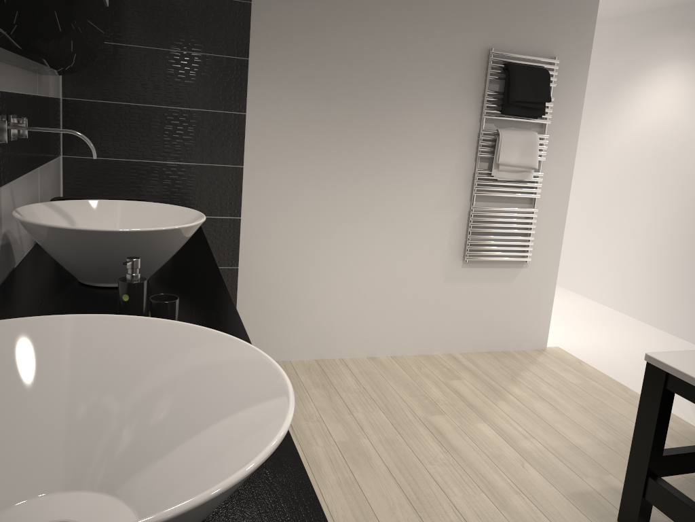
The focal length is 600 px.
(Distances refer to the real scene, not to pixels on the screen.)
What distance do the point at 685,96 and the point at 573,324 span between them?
6.42 feet

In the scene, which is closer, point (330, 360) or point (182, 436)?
point (182, 436)

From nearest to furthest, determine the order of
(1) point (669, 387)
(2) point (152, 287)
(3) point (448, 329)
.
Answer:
(2) point (152, 287), (1) point (669, 387), (3) point (448, 329)

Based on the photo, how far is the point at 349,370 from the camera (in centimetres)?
349

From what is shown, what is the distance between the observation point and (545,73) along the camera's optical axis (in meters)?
3.58

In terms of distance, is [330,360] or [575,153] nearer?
[330,360]

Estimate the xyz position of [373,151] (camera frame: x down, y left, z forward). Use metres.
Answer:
(-0.51, -0.15, 3.46)

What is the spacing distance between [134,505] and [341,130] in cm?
276

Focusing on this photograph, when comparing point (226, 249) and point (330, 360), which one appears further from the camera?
point (330, 360)

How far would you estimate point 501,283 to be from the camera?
3.91m

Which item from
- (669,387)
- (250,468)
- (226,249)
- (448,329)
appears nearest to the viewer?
(250,468)

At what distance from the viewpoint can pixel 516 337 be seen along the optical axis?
4.03m

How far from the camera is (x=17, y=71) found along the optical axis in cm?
196

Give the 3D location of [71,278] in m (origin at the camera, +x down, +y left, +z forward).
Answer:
(0.12, 0.87, 1.89)

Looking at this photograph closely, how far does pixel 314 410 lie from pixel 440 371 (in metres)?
0.95

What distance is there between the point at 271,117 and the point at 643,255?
3.46 meters

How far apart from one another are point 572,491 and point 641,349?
2214 mm

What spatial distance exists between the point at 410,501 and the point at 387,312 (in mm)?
1496

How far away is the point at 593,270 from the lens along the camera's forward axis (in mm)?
5555

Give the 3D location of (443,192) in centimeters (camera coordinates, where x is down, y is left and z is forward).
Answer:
(-29, -58, 364)

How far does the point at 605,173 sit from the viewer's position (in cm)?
543

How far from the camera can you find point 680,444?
2.94 m

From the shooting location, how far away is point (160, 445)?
843 mm
